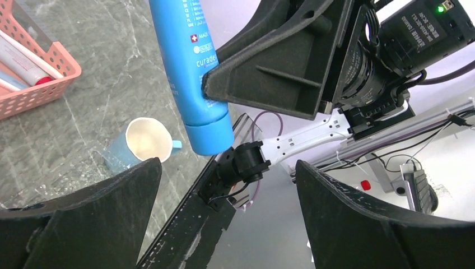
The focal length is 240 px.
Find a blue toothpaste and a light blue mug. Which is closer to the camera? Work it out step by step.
Blue toothpaste: pixel (184, 36), depth ≈ 12.0 cm
Light blue mug: pixel (144, 142), depth ≈ 44.6 cm
Comparison: 12.0 < 44.6
Closer to the camera: blue toothpaste
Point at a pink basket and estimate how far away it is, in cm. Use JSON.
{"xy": [20, 101], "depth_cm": 34.1}
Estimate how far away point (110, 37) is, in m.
0.576
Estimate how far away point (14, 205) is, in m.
0.328
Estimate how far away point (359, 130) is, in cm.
50.3
